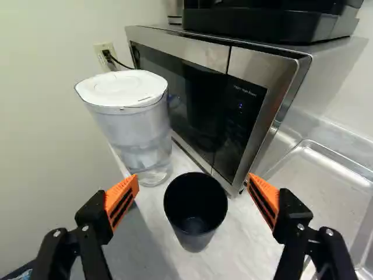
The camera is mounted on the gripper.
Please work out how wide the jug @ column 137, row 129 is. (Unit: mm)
128 millimeters
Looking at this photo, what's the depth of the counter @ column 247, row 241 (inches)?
11.4 inches
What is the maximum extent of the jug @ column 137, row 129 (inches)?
9.8 inches
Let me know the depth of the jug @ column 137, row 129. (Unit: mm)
232 millimeters
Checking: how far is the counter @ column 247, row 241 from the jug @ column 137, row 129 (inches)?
12.5 inches
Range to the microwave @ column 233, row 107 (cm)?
21.5 centimeters
